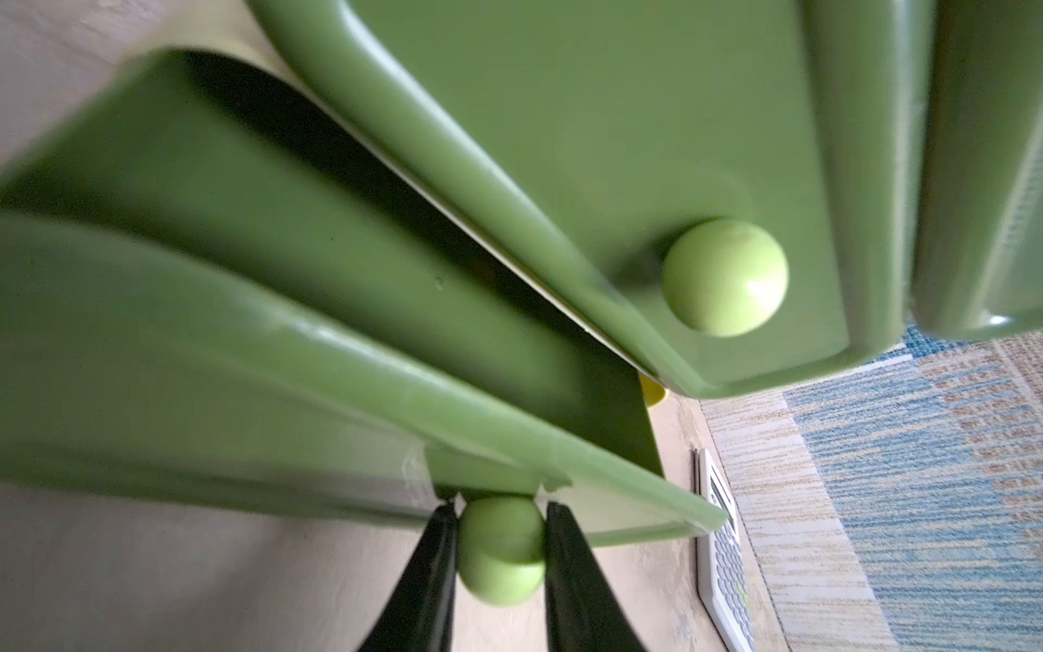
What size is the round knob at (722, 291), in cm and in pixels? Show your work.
Physical span: about 2.2 cm
Opposite edges: (715, 335), (734, 220)
Span in the image = sqrt((734 - 715)^2 + (335 - 220)^2) = 117 px
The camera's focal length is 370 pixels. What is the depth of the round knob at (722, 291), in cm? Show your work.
Distance from the camera = focal length * physical span / span in the image = 370 * 2.2 / 117 = 7.0 cm
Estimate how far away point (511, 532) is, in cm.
8.5
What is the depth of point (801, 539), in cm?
49.5
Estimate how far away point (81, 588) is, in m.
0.069
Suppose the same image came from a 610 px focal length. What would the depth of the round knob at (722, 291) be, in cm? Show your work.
Distance from the camera = focal length * physical span / span in the image = 610 * 2.2 / 117 = 11.5 cm
